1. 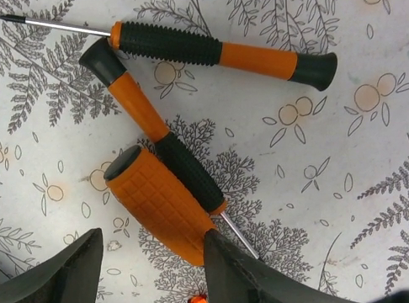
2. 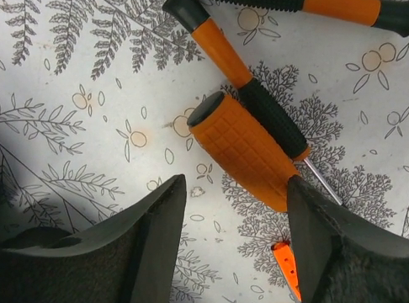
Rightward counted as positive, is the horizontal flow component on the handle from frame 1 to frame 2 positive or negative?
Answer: Positive
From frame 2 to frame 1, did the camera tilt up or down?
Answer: Up
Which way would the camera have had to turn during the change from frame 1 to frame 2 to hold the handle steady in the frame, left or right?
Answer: Right
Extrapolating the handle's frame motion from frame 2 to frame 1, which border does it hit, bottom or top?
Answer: Bottom
